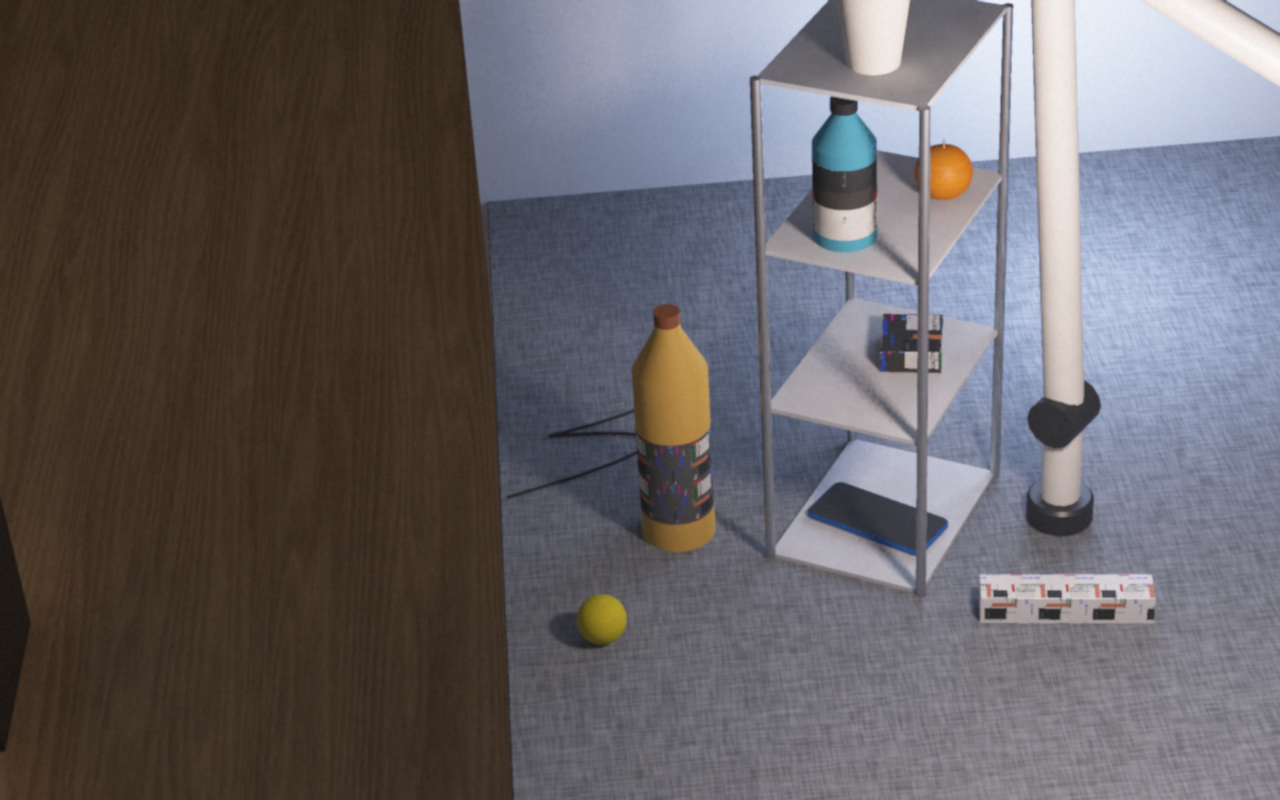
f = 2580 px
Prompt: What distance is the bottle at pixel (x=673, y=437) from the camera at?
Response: Approximately 2.97 m.

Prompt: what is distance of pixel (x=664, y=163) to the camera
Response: Somewhere near 3.77 m.

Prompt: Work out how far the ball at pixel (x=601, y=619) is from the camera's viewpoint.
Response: 2.89 m, roughly.

